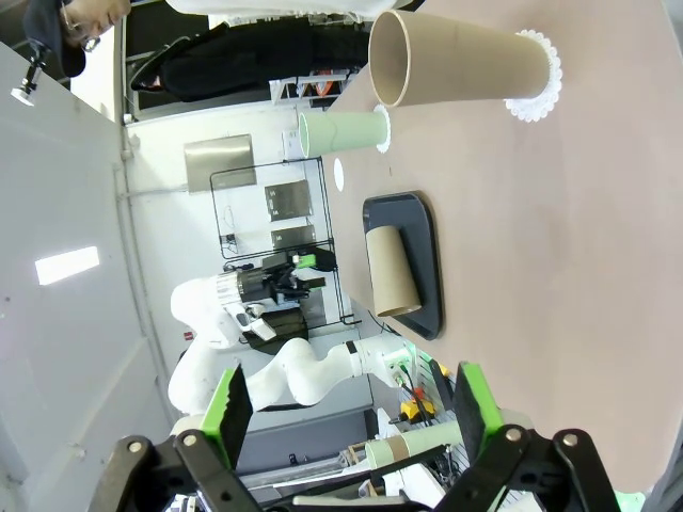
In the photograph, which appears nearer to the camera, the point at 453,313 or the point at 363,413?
the point at 453,313

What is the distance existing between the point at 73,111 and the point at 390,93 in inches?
139.92

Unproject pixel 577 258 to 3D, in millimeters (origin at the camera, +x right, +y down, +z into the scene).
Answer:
(225, -7, 326)

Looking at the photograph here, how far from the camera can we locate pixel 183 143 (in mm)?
4187

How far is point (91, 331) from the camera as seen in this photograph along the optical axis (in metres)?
2.735

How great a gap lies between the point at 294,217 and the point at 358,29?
7.813 feet

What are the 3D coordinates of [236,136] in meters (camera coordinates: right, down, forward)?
(-1.280, -1.540, 4.295)

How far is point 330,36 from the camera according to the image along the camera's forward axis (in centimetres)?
229.8

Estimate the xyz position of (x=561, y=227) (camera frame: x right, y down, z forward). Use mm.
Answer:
(216, -38, 341)

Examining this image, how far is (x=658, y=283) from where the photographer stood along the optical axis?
236 millimetres

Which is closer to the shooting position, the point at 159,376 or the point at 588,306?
the point at 588,306

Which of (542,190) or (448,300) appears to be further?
(448,300)

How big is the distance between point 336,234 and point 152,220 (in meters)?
3.726

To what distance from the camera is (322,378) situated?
112.4 cm

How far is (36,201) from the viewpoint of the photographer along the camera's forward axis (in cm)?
206.0

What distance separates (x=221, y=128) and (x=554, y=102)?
14.900ft

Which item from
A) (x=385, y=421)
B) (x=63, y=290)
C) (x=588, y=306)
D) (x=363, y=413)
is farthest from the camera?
(x=363, y=413)

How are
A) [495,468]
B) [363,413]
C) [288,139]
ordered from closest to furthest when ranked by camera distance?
1. [495,468]
2. [288,139]
3. [363,413]

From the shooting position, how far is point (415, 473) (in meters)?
1.104

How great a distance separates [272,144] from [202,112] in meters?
0.972

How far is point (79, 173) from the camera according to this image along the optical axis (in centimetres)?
279.9

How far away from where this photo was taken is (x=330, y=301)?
4.765 metres

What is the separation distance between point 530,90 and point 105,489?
0.407 meters
